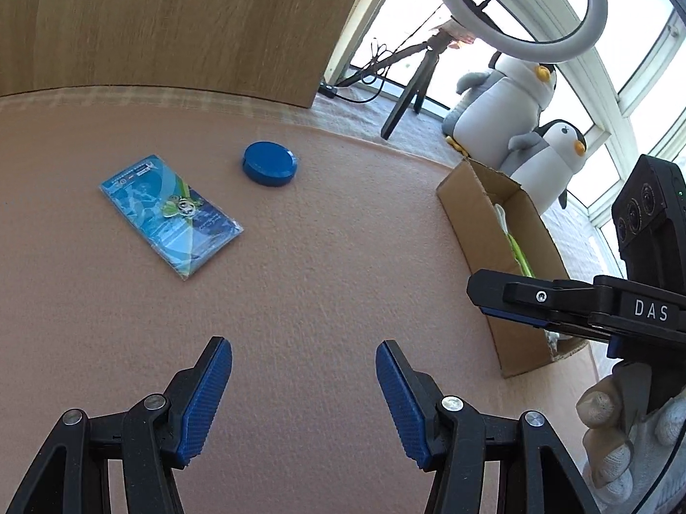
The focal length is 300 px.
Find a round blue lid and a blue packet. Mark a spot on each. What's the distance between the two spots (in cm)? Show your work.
Round blue lid: at (269, 162), depth ≈ 25.3 cm
Blue packet: at (171, 214), depth ≈ 19.8 cm
Offset in the image plane ≈ 8.3 cm
Depth offset = 25.3 - 19.8 = 5.5 cm
Straight-line distance = sqrt(offset in the image plane^2 + depth offset^2) = sqrt(8.3^2 + 5.5^2) = 10.0 cm
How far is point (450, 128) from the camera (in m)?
0.482
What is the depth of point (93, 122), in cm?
22.2
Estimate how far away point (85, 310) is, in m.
0.149
